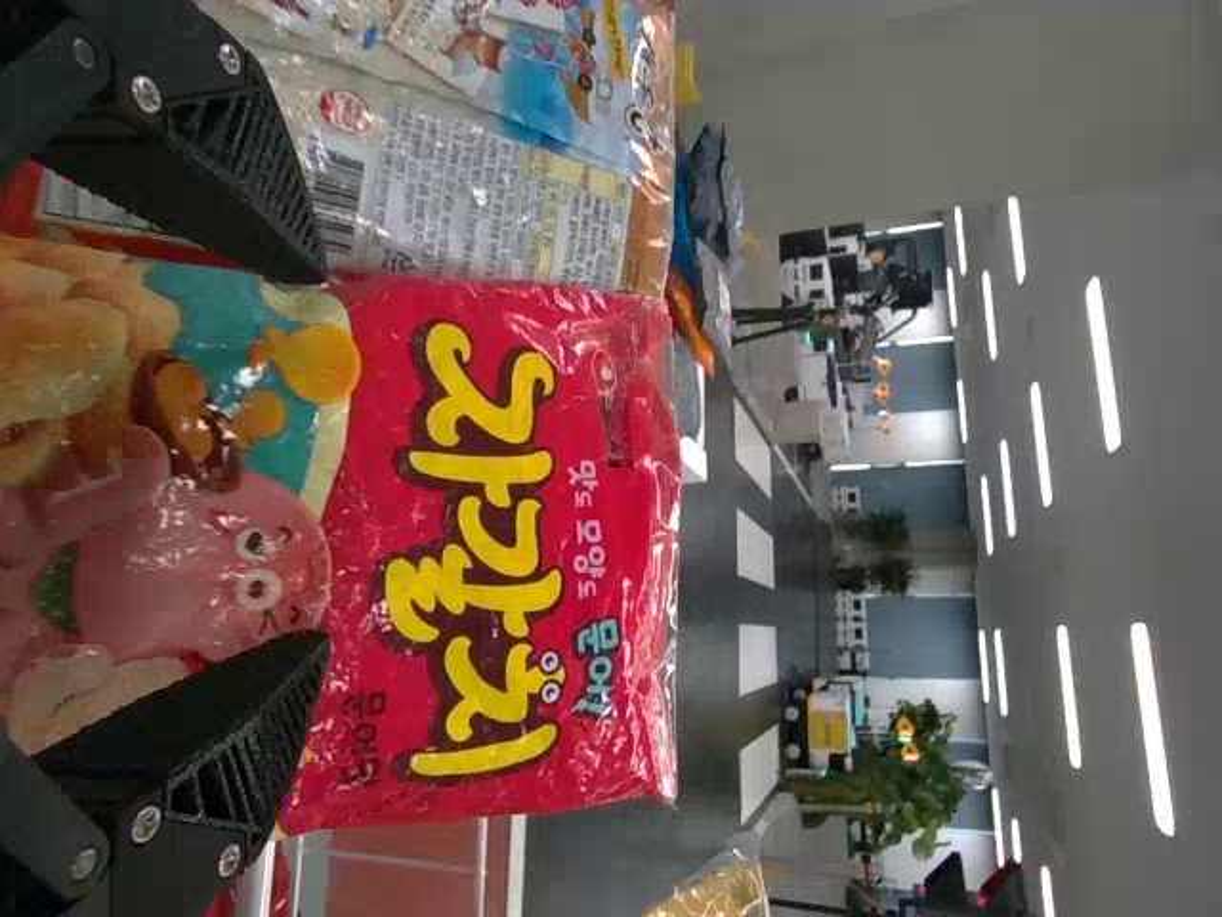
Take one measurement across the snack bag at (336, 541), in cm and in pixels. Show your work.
True span ≈ 14.5 cm
Edges: (333, 824), (340, 286)
Apparent span = √((340 - 333)² + (824 - 286)²) = 538 px
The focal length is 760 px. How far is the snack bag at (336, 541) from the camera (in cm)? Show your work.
Distance from the camera = focal length · true span / apparent span = 760 · 14.5 / 538 = 20.5 cm
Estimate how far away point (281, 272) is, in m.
0.151
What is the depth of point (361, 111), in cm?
23.5
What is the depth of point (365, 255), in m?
0.234
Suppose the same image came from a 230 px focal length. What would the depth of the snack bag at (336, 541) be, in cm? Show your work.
Distance from the camera = focal length · true span / apparent span = 230 · 14.5 / 538 = 6.2 cm
